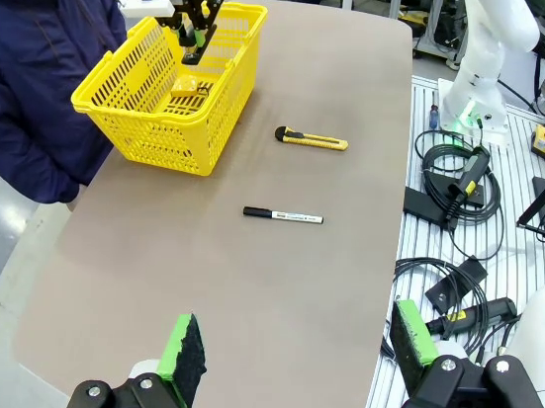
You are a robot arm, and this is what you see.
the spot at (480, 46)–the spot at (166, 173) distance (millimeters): 767
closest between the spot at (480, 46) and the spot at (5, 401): spot at (480, 46)
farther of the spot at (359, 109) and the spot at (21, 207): spot at (21, 207)
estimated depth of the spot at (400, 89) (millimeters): 791
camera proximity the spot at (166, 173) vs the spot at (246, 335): spot at (246, 335)
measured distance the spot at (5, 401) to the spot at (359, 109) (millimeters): 1869
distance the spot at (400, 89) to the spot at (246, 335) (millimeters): 650
